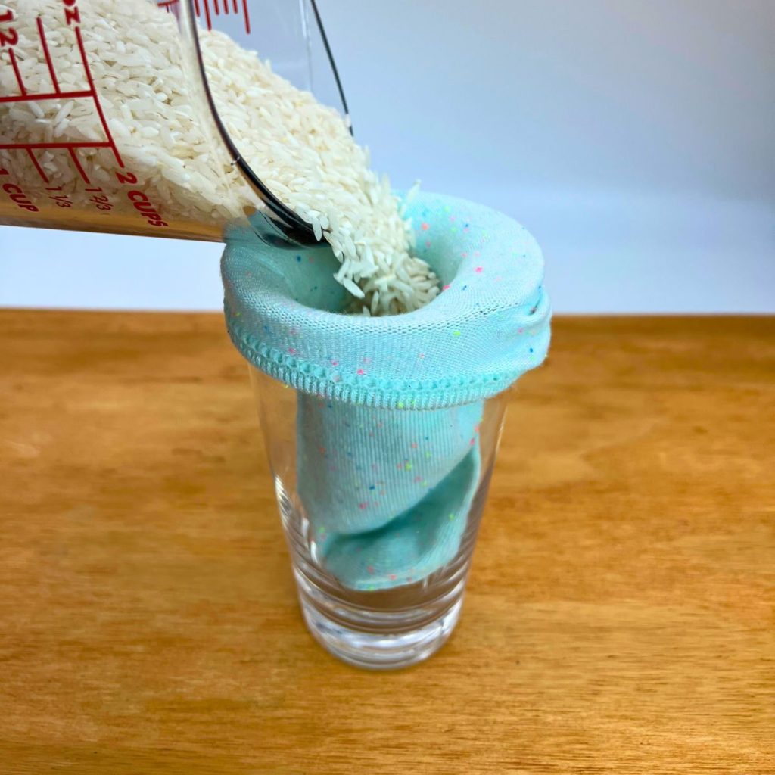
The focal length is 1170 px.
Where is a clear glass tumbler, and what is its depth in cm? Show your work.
Position in the image: (361, 606)
Edges: (322, 399), (415, 662)
Size in pixels = √((415 − 322)² + (662 − 399)²) = 279 px
Real size ≈ 9.1 cm
Depth = focal length × real size / size in pixels = 1170 × 9.1 / 279 = 38.2 cm
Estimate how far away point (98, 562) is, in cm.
41.7
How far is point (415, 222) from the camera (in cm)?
36.5
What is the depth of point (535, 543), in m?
0.428
